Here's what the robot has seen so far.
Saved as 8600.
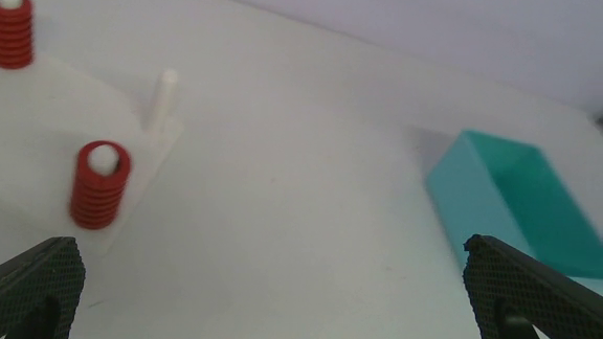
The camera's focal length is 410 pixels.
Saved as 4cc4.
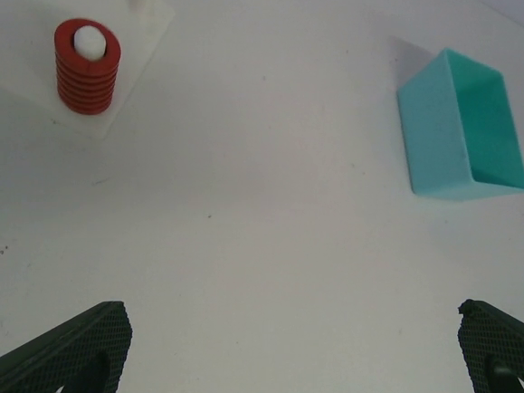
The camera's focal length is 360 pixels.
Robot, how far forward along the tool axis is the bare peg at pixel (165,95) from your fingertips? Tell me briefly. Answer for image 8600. 19.1 cm.
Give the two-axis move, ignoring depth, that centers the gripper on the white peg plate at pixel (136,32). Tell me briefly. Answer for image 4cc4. About 11.0 cm left and 7.1 cm up.
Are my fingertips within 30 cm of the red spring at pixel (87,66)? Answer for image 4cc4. Yes.
